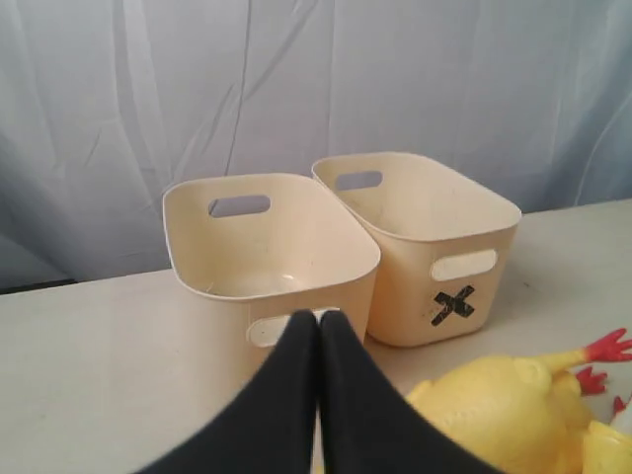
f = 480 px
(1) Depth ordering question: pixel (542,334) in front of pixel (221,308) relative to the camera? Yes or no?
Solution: No.
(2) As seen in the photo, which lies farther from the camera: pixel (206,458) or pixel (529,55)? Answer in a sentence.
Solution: Pixel (529,55) is the farther one.
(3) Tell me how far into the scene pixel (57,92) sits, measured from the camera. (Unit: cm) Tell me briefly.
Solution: Somewhere near 65.2 centimetres.
